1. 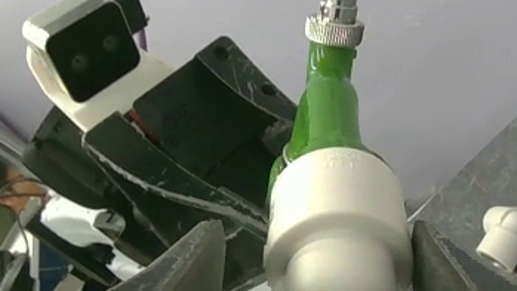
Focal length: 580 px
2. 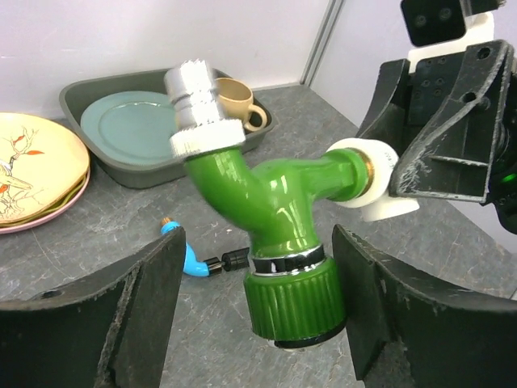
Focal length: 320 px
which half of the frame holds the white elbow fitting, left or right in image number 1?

right

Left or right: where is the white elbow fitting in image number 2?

right

